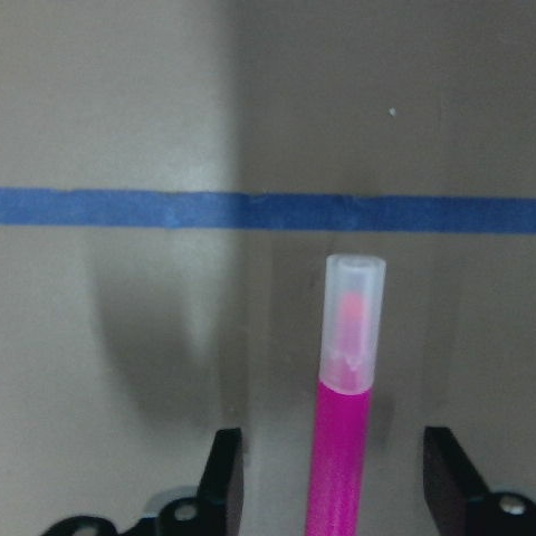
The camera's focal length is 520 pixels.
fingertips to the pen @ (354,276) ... 0.06 meters
